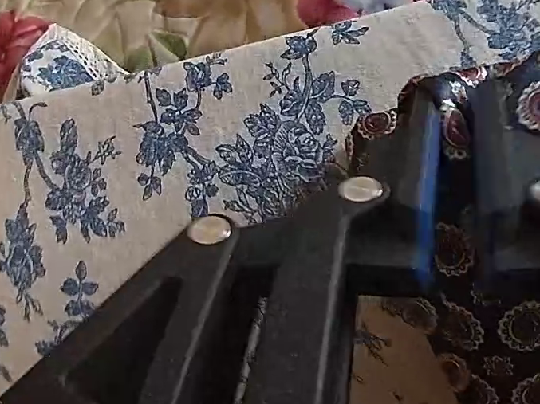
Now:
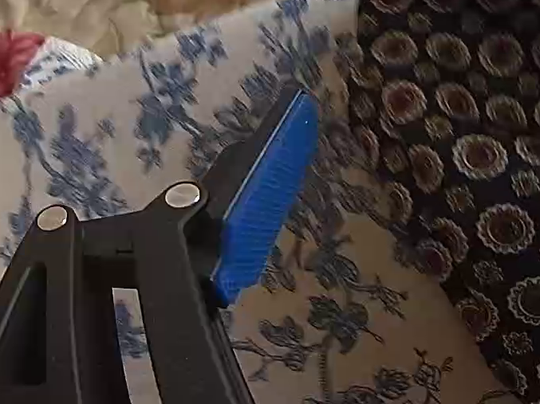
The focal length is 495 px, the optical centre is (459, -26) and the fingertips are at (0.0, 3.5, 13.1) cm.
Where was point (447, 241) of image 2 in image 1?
[434, 300]
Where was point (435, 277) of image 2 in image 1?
[420, 329]
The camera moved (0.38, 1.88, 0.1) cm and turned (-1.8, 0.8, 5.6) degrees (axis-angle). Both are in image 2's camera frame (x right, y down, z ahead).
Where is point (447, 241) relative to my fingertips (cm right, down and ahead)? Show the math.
In image 1: (434, 300)
Lens distortion: too large to triangulate
Depth ≈ 13.6 cm
Right of the camera ≈ -0.4 cm
Down from the camera ≈ 8.2 cm
From the fingertips = (right, down, depth) − fingertips = (-0.4, 8.2, 13.6) − (0.0, 3.5, 13.1) = (-0.4, 4.7, 0.5) cm
Between the fingers? no
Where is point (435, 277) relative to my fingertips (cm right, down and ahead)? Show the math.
In image 1: (420, 329)
Lens distortion: too large to triangulate
Depth ≈ 13.9 cm
Right of the camera ≈ -0.8 cm
Down from the camera ≈ 9.9 cm
From the fingertips = (right, down, depth) − fingertips = (-0.8, 9.9, 13.9) − (0.0, 3.5, 13.1) = (-0.8, 6.4, 0.8) cm
Between the fingers? no
